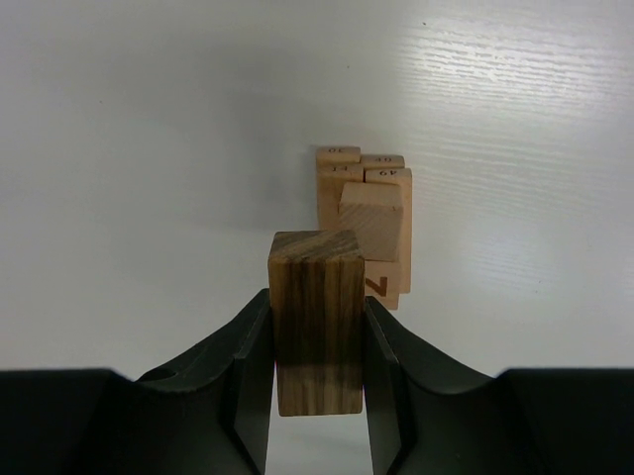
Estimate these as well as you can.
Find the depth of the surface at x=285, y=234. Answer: It's 14.0 cm away.
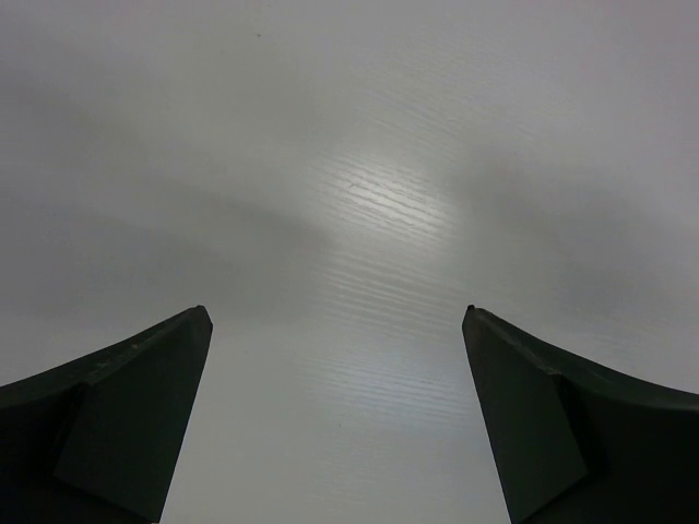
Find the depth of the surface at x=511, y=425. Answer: It's 10.7 cm away.
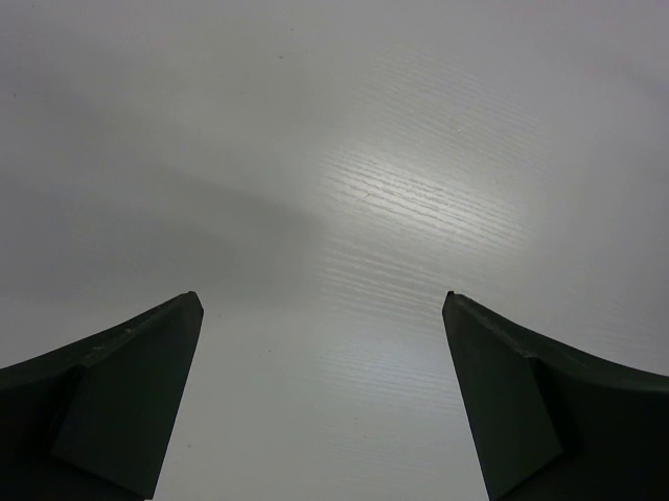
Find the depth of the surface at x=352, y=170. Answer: It's 25.5 cm away.
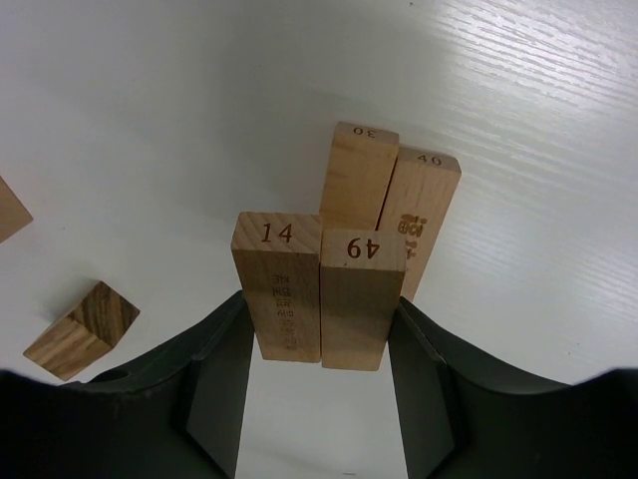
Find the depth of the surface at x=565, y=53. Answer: It's 13.1 cm away.
